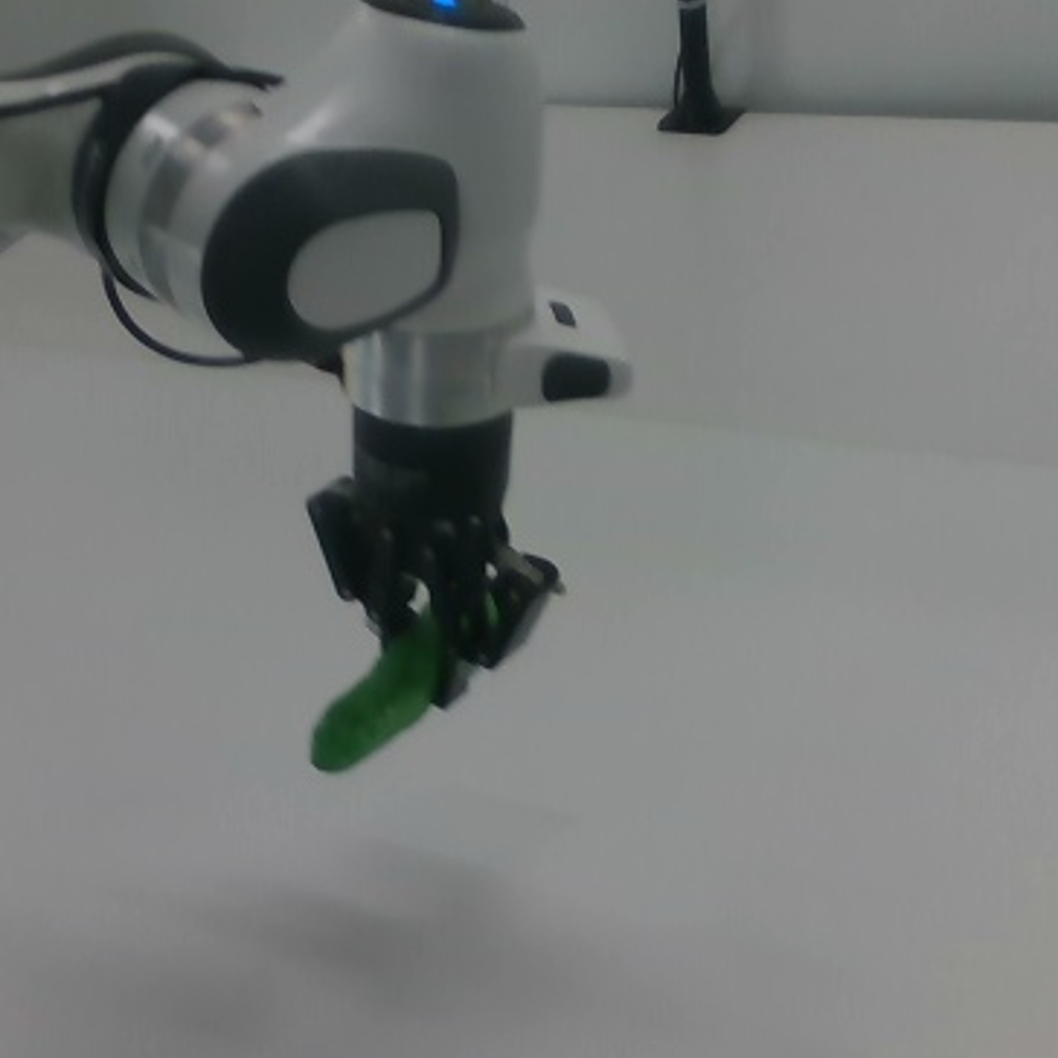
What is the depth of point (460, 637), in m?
0.851
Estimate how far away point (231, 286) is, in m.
0.655
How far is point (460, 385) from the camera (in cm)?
75.6
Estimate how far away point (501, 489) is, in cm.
81.4
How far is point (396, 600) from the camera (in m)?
0.885
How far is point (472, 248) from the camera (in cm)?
72.4
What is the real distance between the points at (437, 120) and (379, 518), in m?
0.228
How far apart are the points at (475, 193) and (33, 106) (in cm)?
17.9
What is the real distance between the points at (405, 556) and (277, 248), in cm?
23.7
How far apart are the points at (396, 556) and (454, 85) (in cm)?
25.2
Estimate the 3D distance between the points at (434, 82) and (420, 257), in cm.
6.7
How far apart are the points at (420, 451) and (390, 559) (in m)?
0.084
